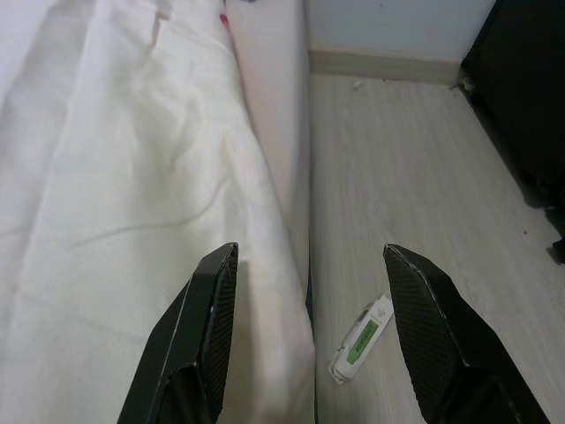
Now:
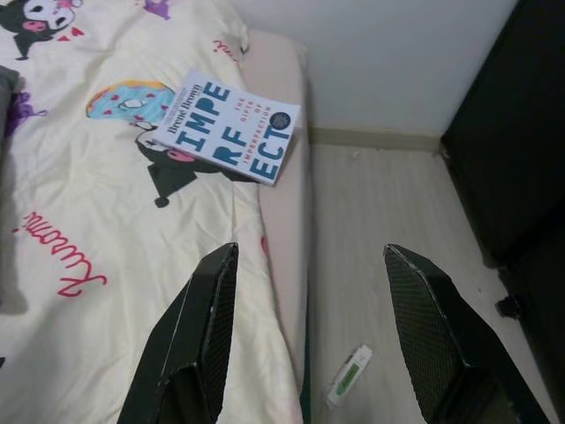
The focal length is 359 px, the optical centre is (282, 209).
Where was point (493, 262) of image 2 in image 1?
[538, 202]
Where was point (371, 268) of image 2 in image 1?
[384, 206]
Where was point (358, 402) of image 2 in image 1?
[378, 373]
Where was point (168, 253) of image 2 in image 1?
out of view
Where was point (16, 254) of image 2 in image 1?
out of view
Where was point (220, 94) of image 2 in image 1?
out of view
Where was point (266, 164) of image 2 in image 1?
out of view
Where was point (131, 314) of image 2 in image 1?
out of view
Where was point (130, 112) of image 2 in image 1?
out of view
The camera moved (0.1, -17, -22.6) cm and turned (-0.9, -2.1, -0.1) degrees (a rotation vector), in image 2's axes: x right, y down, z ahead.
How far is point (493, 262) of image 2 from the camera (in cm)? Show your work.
Match in image 1: (538, 202)
Lens distortion: small
With the camera's turn undone = (538, 202) rotated by (0.9, 2.1, 0.1) degrees = (559, 197)
Disparity in x = 559 - 493 = 66 px
Pixels from centre = 559 - 282 = 277 px
Depth = (focal length * move right - pixels from centre * move ahead) / disparity = (359 * 0.1 - 277 * (-22.6)) / 66 = (35.9 - (-6260.2)) / 66 = 6296.1 / 66 = 95.4 cm
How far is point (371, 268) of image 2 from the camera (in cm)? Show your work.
Match in image 1: (384, 206)
Lens distortion: small
With the camera's turn undone = (384, 206) rotated by (0.9, 2.1, 0.1) degrees = (398, 200)
Disparity in y = 200 - 268 = -68 px
Pixels from centre = 200 - 209 = -9 px
Depth = (focal length * move down - pixels from centre * move ahead) / disparity = (359 * (-17) - (-9) * (-22.6)) / (-68) = (-6103 - 203.4) / (-68) = -6306.4 / (-68) = 92.7 cm
